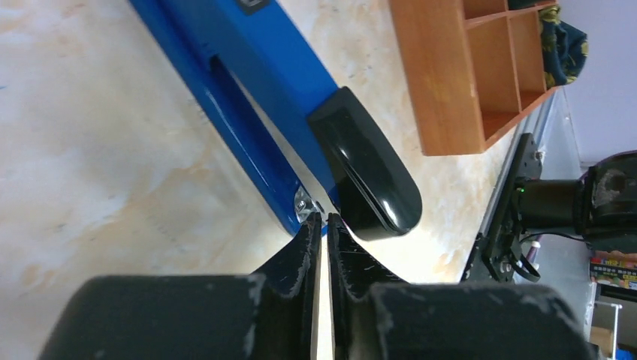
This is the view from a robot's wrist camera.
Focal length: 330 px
Relative to the camera, point (391, 163) sits at a depth of 12.4 centimeters.
In camera coordinates, point (565, 276) has a depth of 56.7 centimeters.
Looking through the camera, point (431, 255) is about 27.3 centimeters away.
Comparing point (330, 135) with point (586, 191), the nearer to the camera is point (330, 135).
Relative to the camera, point (26, 229) sits at a depth of 10.4 centimeters.
Seen from the camera, point (354, 202) lies at a depth of 12.6 centimeters.
